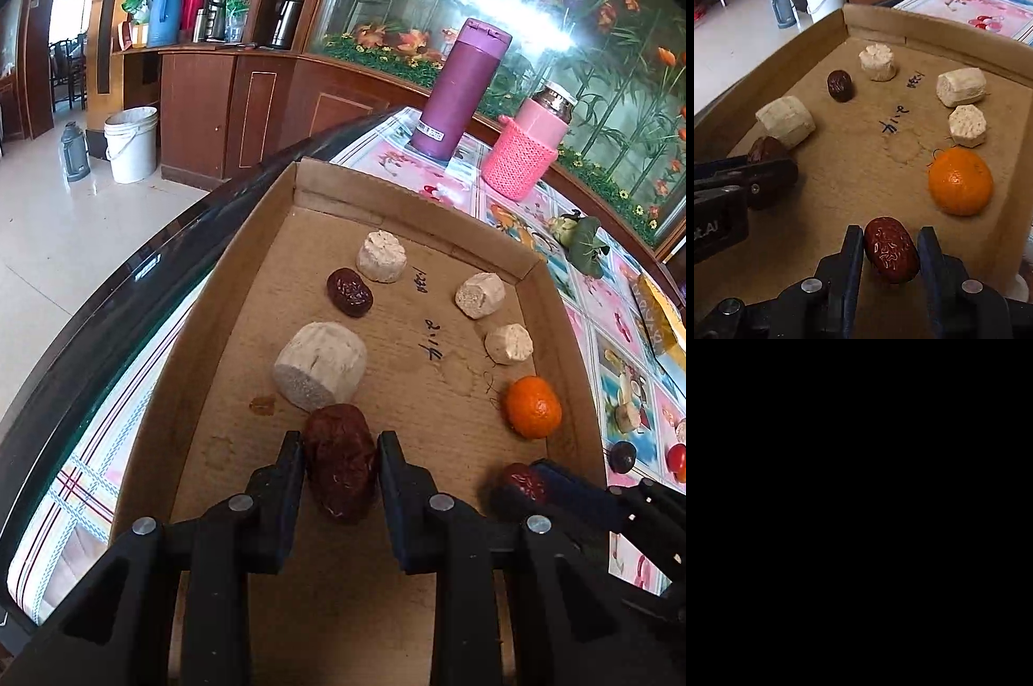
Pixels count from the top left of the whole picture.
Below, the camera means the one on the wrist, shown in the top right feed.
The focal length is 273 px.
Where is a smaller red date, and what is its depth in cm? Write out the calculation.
Location: (892, 249)
Edge pixels: (869, 260), (912, 239)
Size in pixels = sqrt((912 - 869)**2 + (260 - 239)**2) = 48 px
True size ~ 2.1 cm
Depth = focal length * true size / size in pixels = 273 * 2.1 / 48 = 11.9 cm
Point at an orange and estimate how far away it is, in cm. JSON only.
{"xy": [961, 181], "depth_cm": 13.0}
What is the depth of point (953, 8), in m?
0.31
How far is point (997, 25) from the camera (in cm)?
27.7
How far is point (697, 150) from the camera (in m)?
0.17
